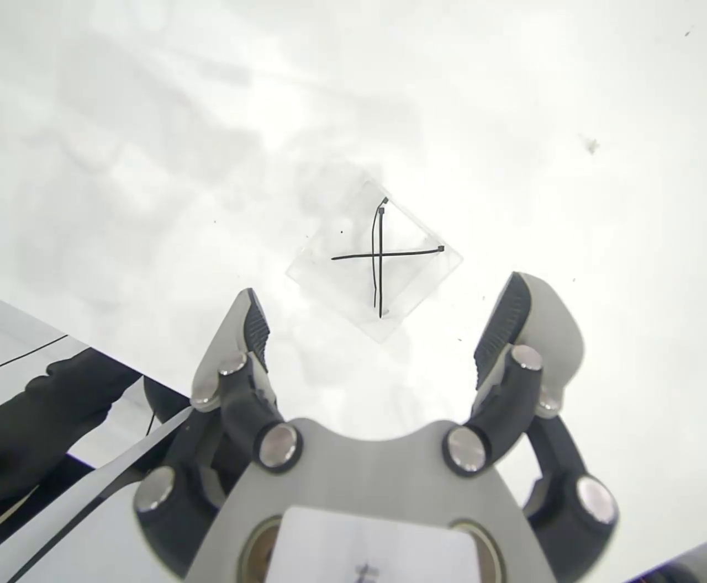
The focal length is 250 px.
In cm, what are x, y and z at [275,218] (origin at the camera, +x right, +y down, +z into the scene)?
(-8.4, -4.6, 20.7)

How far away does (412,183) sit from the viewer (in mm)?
197

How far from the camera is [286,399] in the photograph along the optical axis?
26.4cm

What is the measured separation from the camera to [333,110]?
183mm

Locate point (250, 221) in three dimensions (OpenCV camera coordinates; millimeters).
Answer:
(-105, -44, 208)

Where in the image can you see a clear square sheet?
(411, 294)

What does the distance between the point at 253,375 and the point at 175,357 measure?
245 mm

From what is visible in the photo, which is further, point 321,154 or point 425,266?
point 425,266

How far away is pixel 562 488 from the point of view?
0.060 metres

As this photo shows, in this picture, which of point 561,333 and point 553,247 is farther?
point 553,247

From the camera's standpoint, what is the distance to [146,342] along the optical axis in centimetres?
24.5

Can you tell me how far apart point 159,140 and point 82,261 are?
13.7cm

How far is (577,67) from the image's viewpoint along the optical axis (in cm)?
17.2

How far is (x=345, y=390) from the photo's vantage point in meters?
0.259

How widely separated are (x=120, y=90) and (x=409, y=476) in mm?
294

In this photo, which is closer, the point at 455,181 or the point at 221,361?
the point at 221,361

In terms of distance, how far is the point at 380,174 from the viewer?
19.6 centimetres

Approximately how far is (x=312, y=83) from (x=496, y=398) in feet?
0.718

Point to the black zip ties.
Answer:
[381,254]
